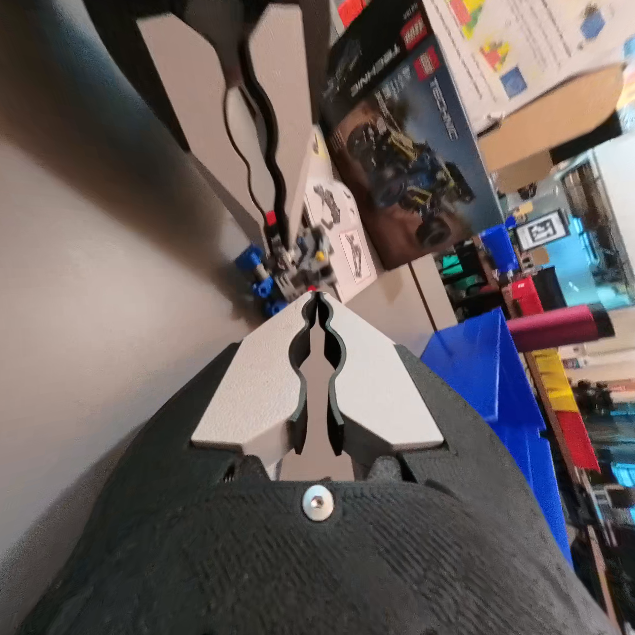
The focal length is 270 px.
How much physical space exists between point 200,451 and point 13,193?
0.136 meters

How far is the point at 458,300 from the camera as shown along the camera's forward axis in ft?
6.348

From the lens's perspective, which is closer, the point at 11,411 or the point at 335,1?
the point at 11,411

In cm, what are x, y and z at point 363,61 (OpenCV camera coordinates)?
(5.0, -27.4, 28.5)

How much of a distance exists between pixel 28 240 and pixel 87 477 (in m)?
0.098

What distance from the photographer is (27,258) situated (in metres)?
0.108

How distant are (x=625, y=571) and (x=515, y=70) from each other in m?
3.757

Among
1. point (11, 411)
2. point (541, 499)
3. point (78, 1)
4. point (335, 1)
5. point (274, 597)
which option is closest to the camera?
point (274, 597)

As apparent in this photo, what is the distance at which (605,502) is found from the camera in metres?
3.840

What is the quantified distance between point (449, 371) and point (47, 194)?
1.128ft

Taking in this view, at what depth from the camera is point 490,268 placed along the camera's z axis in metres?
1.444

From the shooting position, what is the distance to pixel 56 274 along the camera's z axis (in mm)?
113

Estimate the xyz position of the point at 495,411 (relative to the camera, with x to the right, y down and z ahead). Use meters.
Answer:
(0.133, 0.070, 0.199)

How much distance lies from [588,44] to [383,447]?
1.767 feet

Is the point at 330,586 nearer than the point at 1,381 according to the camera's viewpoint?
Yes

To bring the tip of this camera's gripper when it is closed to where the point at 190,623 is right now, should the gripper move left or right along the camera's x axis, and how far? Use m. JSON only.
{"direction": "left", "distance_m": 0.018}

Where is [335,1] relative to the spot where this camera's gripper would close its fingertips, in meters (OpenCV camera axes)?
(0.035, -0.593, 0.359)

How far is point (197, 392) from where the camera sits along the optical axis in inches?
3.00

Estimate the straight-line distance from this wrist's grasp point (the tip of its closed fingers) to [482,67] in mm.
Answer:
413

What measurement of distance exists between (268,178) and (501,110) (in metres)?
0.329

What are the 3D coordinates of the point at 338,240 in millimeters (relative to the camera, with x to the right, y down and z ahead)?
(22, -83, 289)

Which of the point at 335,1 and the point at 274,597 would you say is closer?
the point at 274,597

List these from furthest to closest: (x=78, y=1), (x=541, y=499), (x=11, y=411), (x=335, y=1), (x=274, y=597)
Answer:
(x=335, y=1) → (x=541, y=499) → (x=78, y=1) → (x=11, y=411) → (x=274, y=597)

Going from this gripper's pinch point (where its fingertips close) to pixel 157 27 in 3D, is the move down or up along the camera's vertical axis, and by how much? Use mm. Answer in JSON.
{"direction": "up", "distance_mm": 93}

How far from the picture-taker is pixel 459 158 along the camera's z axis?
0.920 ft

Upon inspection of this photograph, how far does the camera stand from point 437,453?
0.203 ft

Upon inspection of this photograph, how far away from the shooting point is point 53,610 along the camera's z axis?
41 mm
